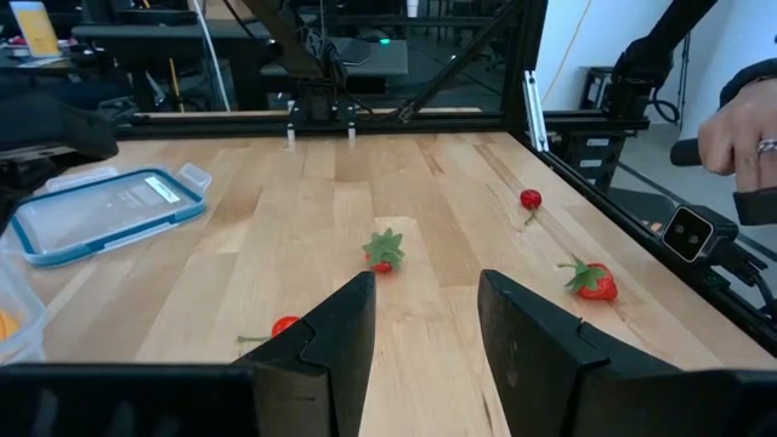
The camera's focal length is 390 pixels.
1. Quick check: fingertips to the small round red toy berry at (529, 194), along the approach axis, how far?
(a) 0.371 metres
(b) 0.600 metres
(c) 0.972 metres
(a) 0.371 metres
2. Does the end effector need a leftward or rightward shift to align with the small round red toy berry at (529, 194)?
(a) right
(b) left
(a) right
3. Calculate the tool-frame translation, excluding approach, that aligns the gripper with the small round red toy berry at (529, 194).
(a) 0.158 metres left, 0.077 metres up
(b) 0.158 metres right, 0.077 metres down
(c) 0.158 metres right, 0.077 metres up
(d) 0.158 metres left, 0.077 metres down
(b) 0.158 metres right, 0.077 metres down
